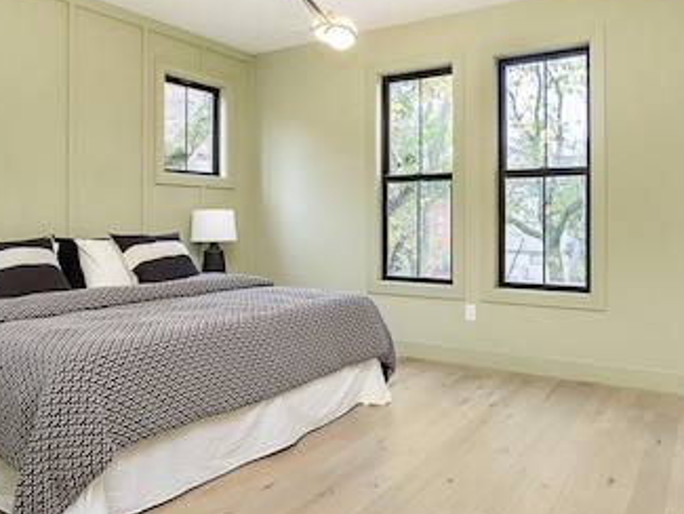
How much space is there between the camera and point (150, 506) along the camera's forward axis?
2.28 metres

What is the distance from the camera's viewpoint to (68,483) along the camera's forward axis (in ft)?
6.20

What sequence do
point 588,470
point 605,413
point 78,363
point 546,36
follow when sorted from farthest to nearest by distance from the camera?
point 546,36 → point 605,413 → point 588,470 → point 78,363

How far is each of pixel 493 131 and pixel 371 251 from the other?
136cm

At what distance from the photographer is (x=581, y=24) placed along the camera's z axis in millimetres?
3655

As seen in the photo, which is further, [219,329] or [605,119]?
[605,119]

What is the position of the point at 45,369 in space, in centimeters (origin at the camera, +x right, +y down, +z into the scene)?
(-96, 36, 199)

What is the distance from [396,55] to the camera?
14.7ft

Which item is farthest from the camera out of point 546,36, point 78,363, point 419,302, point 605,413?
point 419,302

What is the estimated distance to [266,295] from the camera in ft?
10.7

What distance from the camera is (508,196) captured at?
4.14 m

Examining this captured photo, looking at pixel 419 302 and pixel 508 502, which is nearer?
pixel 508 502

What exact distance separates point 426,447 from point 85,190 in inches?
112

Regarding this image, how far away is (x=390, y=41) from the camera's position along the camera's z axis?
4.51 m

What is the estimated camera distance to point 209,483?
2483 mm

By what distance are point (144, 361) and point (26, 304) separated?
0.87 meters

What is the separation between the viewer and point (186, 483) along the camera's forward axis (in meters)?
2.41

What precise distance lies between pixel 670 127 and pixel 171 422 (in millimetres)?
3209

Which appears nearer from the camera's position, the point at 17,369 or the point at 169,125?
the point at 17,369

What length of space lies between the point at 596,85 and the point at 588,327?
1.59m

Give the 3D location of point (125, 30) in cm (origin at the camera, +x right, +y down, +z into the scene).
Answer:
(-157, -167, 423)

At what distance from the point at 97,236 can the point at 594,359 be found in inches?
137

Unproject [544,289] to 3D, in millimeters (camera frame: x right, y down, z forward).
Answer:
(1421, 216, 4001)
